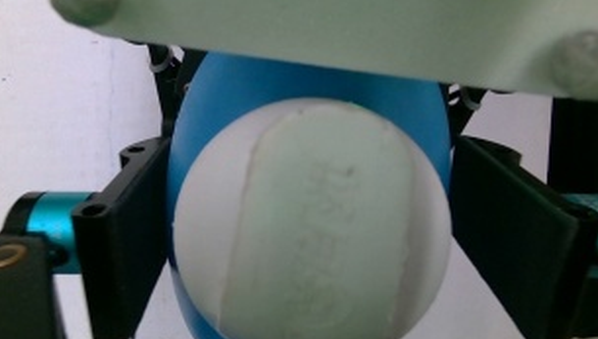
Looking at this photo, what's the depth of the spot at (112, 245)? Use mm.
71 mm
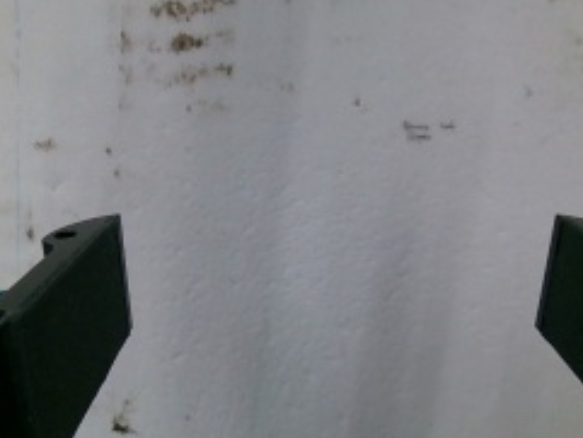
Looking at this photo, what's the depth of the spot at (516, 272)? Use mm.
169 mm
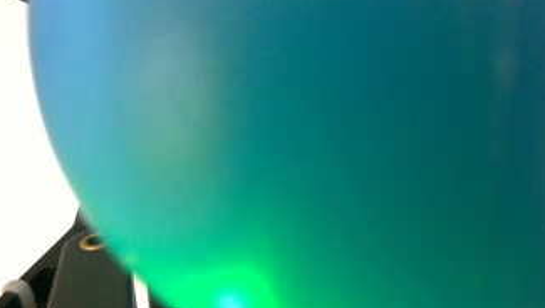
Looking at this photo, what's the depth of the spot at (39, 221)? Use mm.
183 mm
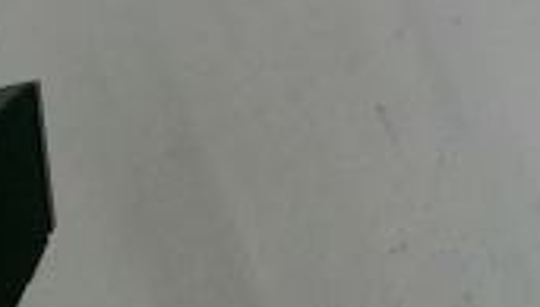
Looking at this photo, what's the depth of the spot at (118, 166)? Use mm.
211 mm
